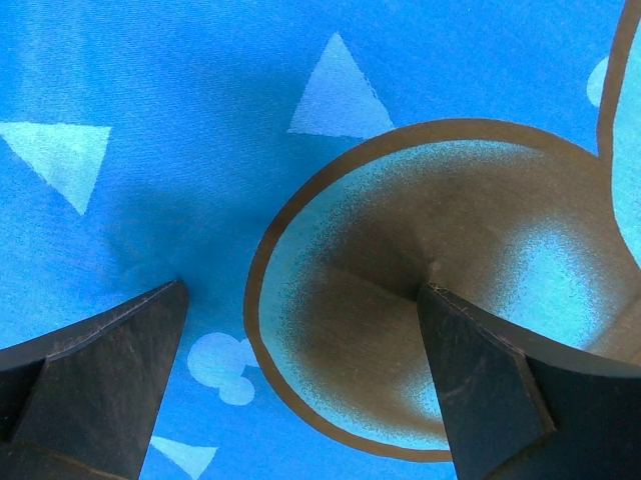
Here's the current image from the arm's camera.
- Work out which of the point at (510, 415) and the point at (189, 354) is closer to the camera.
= point at (510, 415)
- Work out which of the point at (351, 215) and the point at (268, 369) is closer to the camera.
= point at (351, 215)
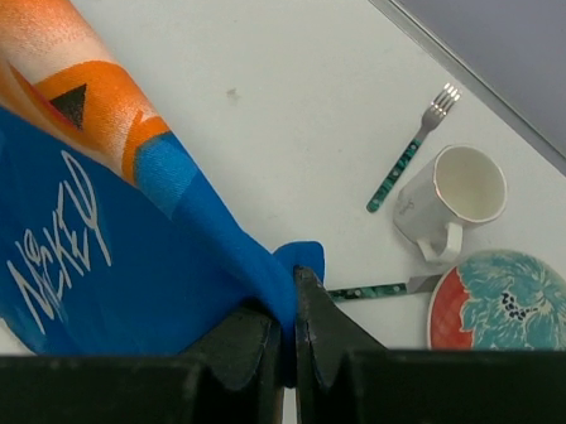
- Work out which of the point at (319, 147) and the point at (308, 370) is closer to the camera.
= point at (308, 370)
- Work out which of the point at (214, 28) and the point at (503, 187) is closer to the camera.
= point at (503, 187)
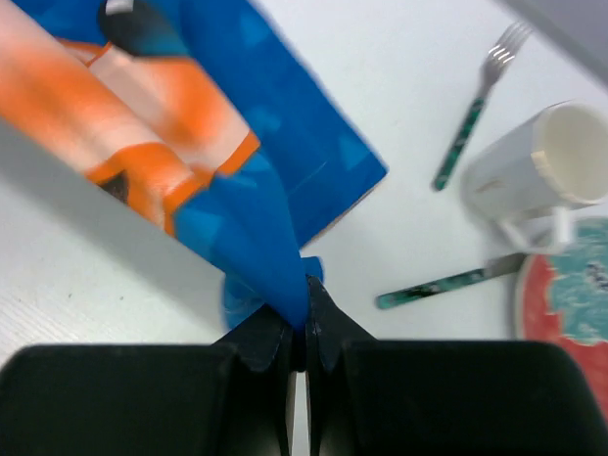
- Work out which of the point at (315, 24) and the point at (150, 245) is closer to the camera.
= point at (150, 245)
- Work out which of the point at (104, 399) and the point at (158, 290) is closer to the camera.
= point at (104, 399)
